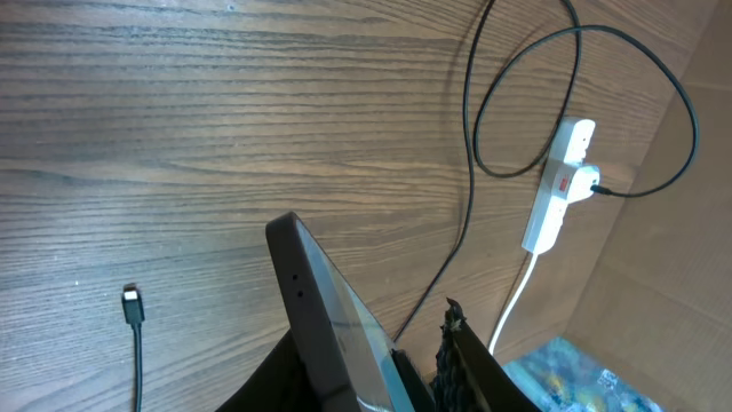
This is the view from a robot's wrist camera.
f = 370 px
**Question:** What is the depth value of pixel 54,232?
**Answer:** That's 0.226 m.

**Question:** From pixel 54,232, how far is pixel 469,287?
**Answer:** Roughly 0.477 m in a straight line.

**Question:** Depth to pixel 692,176, please.
**Answer:** 0.683 m or so.

